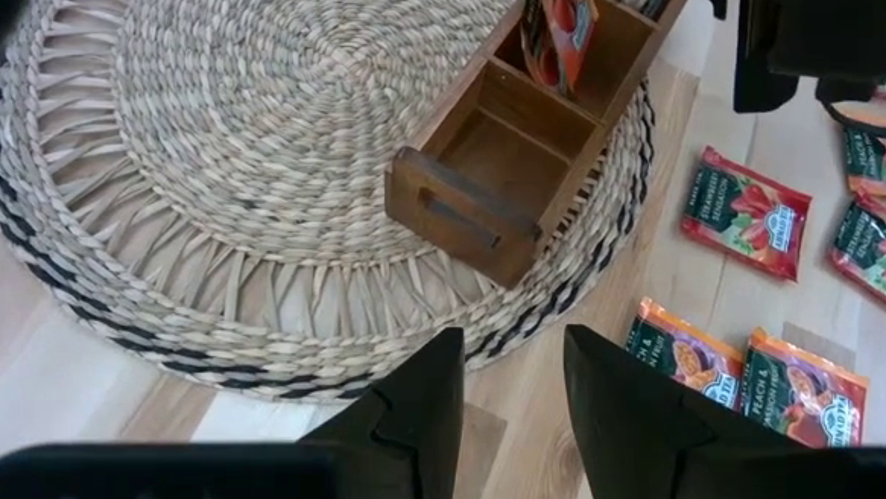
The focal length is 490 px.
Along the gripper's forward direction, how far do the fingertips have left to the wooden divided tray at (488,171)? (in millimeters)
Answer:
Roughly 173 mm
